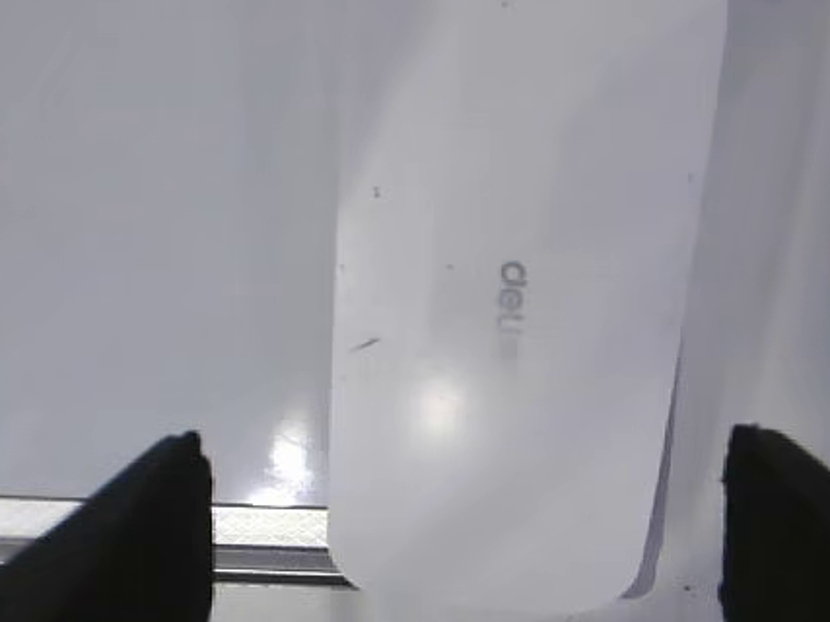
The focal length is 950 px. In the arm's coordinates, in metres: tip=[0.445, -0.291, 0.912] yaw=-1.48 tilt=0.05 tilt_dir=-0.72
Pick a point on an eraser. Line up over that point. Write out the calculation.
Eraser: pixel (519, 249)
Where the gripper would land: (450, 325)
Error right in the image: about 0.011 m
Error up in the image: about 0.014 m
Image right, in the arm's axes = (cos(yaw), sin(yaw)) = (cos(-1.48), sin(-1.48)) = (0.091, -0.996)
Image up, in the arm's axes = (-sin(yaw), cos(yaw)) = (0.996, 0.091)
Move = error right * image right + error up * image up = 0.011 * (0.091, -0.996) + 0.014 * (0.996, 0.091) = (0.015, -0.010) m
Goal = tip + move = (0.445, -0.291) + (0.015, -0.010) = (0.460, -0.301) m
Length of the move = sqrt(0.015^2 + (-0.010)^2) = 0.018 m
Lined up before the move (within 0.02 m)? 0.018 < 0.02, so yes
